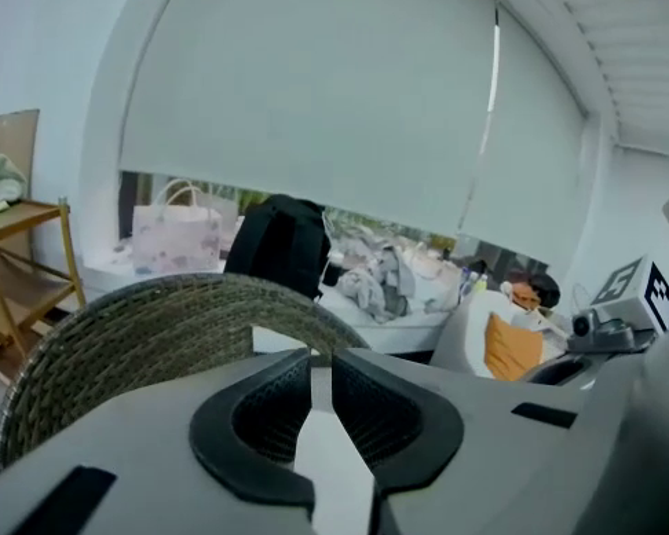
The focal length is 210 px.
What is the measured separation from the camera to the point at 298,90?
2.028ft

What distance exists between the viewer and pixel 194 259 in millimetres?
691

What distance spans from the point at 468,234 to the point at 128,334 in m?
1.406

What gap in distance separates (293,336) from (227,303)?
136 mm

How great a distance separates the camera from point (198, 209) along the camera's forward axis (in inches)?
27.80

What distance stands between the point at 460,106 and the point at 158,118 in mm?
1375

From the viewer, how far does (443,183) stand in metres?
0.937

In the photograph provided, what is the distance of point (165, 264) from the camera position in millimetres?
615

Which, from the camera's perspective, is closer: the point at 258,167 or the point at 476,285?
the point at 258,167

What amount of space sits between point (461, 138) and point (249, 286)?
1185 mm

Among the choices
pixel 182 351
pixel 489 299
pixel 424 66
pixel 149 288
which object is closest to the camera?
pixel 149 288

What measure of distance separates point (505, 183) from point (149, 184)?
79.02 inches

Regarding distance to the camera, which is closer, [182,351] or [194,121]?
[182,351]

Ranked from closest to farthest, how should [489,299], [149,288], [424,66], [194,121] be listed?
[149,288] < [194,121] < [424,66] < [489,299]

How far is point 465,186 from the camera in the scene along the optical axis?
0.982 m

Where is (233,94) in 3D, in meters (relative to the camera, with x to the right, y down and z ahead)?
(-0.367, -0.641, 0.564)

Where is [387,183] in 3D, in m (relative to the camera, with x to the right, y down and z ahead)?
(0.237, -0.364, 0.860)

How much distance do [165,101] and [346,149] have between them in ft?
2.466

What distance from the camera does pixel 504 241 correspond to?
48.28 inches

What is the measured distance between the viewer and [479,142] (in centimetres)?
90.5

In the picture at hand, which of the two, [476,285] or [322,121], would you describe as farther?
[476,285]

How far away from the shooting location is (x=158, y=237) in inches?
21.85

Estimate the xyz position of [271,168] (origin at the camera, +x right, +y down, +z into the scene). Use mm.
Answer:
(-237, -379, 718)
